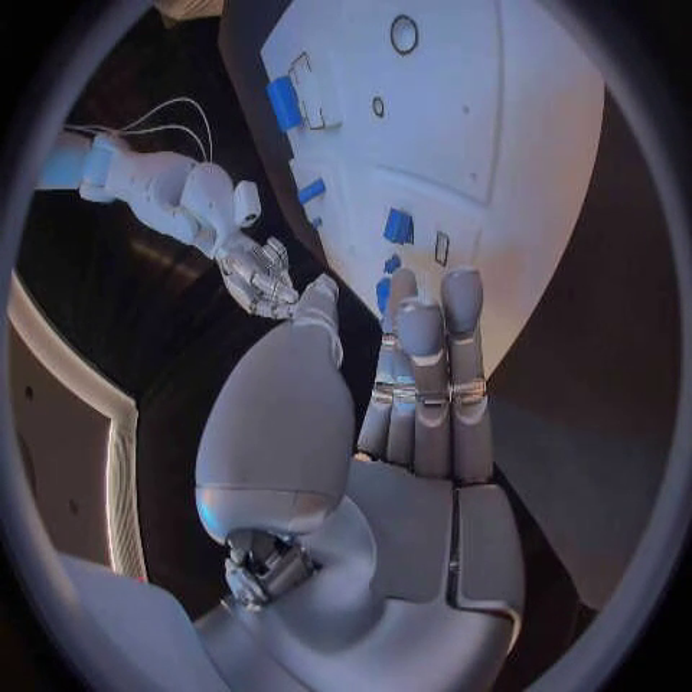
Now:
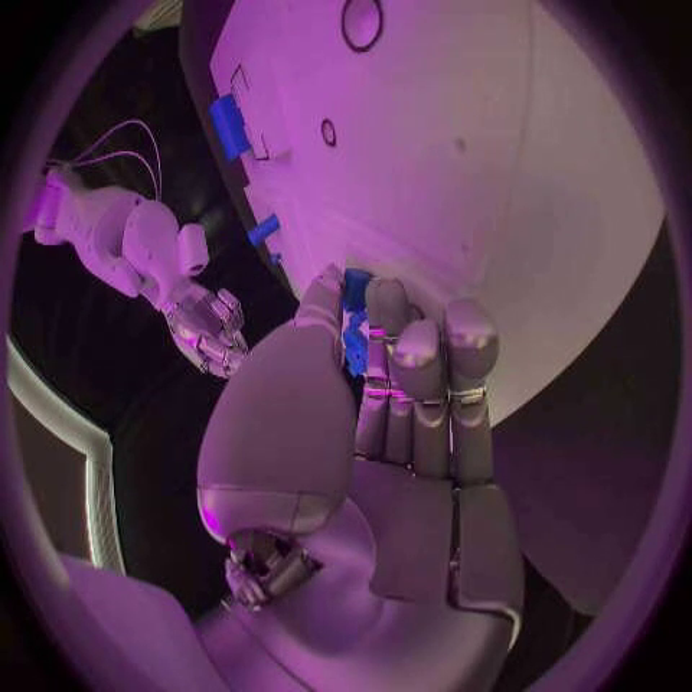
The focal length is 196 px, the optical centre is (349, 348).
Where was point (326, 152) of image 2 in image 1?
[376, 121]
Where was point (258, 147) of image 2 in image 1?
[315, 118]
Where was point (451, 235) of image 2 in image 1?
[464, 169]
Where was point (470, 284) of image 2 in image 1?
[480, 206]
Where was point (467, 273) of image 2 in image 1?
[476, 194]
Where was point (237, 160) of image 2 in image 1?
[285, 134]
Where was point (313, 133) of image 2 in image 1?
[365, 107]
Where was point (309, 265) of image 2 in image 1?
[349, 223]
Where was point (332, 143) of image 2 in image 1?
[380, 114]
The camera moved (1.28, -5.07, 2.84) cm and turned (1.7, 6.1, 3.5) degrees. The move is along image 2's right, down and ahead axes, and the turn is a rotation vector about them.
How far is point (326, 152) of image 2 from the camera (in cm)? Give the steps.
In image 1: (376, 121)
Lens distortion: too large to triangulate
Estimated depth ~ 9.3 cm
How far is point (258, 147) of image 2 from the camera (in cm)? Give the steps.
In image 1: (315, 118)
Lens distortion: too large to triangulate
Estimated depth ~ 12.0 cm
